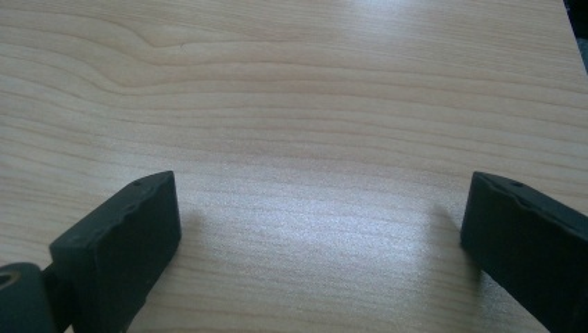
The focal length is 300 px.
Q1. Distance from camera to the point at (71, 131): does it exceed 20 centimeters?
A1. No.

Q2. Range to the point at (22, 85) in centimetres?
A2. 12.8 centimeters.

Q3. Depth estimate for the point at (222, 271), please. Measure in centimetres.
A3. 9.7 centimeters.

